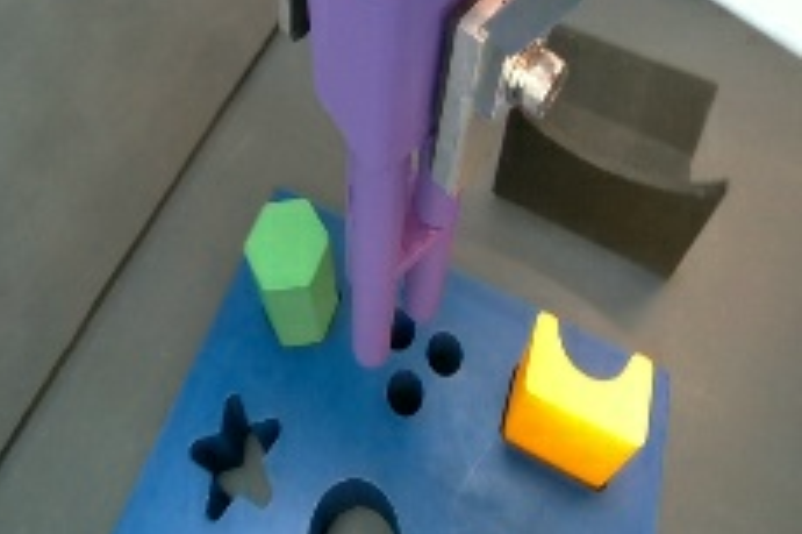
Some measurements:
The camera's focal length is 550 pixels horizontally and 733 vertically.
With y measured downward from the top of the image, whose center has the higher y number, the green hexagonal peg or the yellow block located at (584, 424)?
=> the yellow block
Hooking the yellow block located at (584, 424) and towing it leftward across the picture would take it which way, toward the centre or away from the centre?
=> toward the centre
Turn the image a quarter turn counterclockwise. Which of the yellow block located at (584, 424) or the green hexagonal peg would then be further left?
=> the green hexagonal peg
Suppose the yellow block located at (584, 424) leans over sideways onto the green hexagonal peg. Which side of the yellow block located at (584, 424) should be propped, left or right, camera's view?
=> left
